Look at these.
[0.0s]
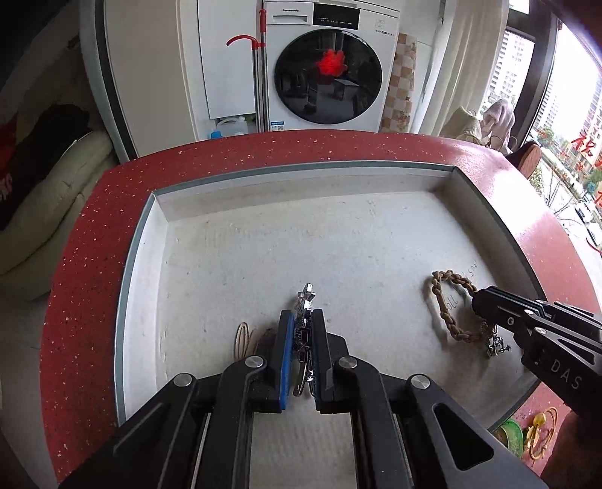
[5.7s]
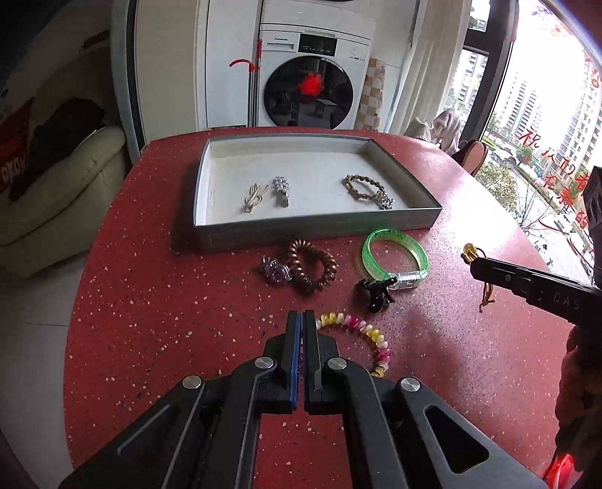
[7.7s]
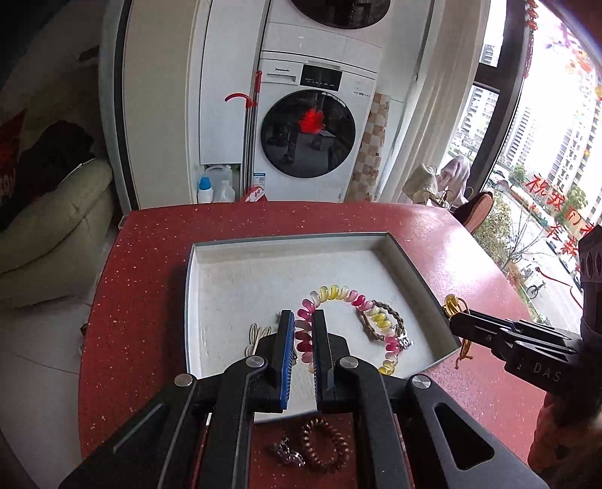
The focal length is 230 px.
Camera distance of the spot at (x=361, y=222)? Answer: ~42.5 cm
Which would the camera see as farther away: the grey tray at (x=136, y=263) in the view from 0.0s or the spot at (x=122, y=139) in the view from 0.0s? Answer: the spot at (x=122, y=139) in the view from 0.0s
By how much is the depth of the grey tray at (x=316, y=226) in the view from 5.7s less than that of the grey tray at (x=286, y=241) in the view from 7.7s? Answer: 8.4 cm
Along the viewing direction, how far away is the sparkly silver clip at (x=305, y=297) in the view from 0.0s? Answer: ~13.6 cm
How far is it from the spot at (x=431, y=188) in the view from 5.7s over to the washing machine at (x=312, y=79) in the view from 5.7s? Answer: ~102.3 cm
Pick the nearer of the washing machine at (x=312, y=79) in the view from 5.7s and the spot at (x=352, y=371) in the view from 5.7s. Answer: the spot at (x=352, y=371) in the view from 5.7s
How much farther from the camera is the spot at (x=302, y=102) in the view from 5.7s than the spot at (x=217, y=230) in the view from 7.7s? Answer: 71.3 cm
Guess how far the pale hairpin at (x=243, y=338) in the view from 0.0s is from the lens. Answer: ~12.6 cm
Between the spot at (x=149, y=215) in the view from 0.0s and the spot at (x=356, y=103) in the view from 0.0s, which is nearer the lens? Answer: the spot at (x=149, y=215) in the view from 0.0s
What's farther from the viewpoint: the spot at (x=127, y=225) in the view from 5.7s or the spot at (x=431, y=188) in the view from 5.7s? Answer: the spot at (x=431, y=188) in the view from 5.7s
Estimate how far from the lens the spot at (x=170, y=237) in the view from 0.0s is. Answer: ~16.7 cm
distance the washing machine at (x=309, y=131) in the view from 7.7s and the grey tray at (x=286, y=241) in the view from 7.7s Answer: ~96.9 cm
